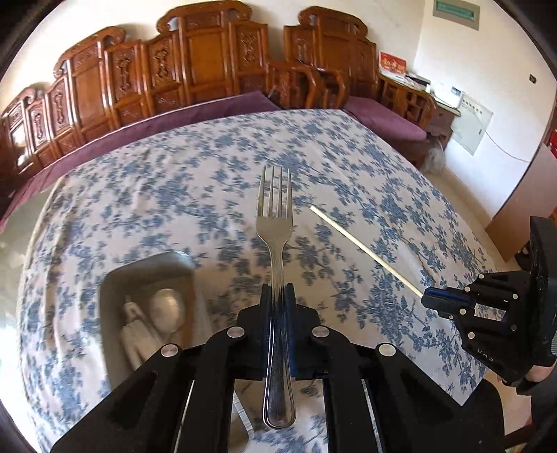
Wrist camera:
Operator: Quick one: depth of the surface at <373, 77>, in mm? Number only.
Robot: 1117
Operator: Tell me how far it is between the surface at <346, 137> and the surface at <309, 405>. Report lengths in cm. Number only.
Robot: 56.9
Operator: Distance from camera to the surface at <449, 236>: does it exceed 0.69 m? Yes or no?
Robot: no
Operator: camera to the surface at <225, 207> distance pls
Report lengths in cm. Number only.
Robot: 32.3
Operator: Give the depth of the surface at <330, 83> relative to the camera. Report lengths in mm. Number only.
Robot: 712
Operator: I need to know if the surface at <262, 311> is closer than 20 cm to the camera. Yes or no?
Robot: yes
